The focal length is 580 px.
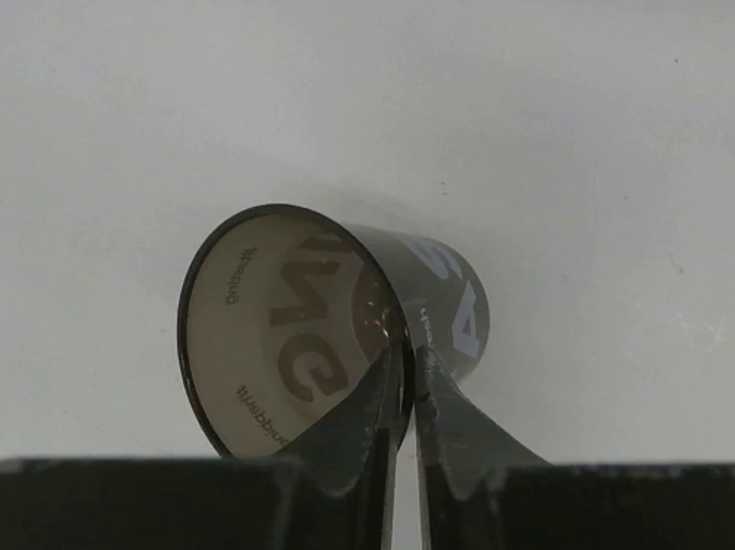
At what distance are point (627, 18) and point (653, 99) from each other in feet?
0.108

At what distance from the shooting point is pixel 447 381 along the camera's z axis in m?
0.116

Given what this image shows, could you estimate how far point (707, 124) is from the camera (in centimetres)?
20.7

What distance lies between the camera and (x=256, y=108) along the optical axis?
0.923 ft

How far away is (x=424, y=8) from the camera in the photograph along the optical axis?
0.247 m

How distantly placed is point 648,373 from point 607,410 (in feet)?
0.073

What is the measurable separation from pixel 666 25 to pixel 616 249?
3.39 inches

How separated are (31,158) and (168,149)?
0.312ft

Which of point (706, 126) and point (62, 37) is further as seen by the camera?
point (62, 37)

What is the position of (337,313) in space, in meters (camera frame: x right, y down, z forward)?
(-0.012, 0.016, 0.233)

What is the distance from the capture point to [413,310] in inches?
6.40

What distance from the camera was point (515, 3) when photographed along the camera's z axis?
0.763ft

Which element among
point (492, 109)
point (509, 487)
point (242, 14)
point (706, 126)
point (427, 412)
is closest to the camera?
point (509, 487)

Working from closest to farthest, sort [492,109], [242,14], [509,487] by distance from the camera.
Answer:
[509,487], [492,109], [242,14]

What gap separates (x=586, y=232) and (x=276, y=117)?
15.1 centimetres

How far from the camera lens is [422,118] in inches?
9.82

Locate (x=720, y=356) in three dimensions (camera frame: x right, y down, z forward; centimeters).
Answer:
(13.4, 3.1, 20.7)

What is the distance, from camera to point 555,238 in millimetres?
230

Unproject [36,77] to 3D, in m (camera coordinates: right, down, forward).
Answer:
(-0.182, -0.109, 0.335)

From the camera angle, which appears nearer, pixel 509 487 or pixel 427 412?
pixel 509 487

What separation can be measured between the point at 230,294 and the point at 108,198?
0.163 metres

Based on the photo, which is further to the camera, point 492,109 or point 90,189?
point 90,189

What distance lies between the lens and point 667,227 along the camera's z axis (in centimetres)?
21.3
